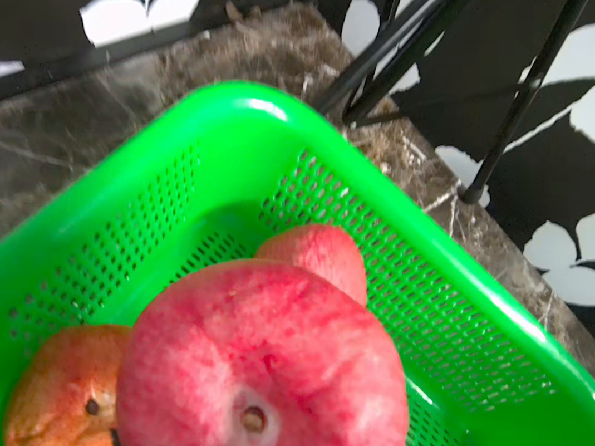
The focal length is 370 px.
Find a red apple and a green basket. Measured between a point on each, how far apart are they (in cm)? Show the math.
Red apple: at (264, 392), depth: about 8.2 cm
Green basket: at (238, 167), depth: about 26.0 cm
Difference in the image plane: about 8.7 cm
Depth difference = 26.0 - 8.2 = 17.8 cm
Distance = sqrt(difference in the image plane^2 + depth difference^2) = sqrt(8.7^2 + 17.8^2) = 19.8 cm
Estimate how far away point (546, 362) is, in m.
0.26
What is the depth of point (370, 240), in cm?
26.3
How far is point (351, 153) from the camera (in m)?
0.25
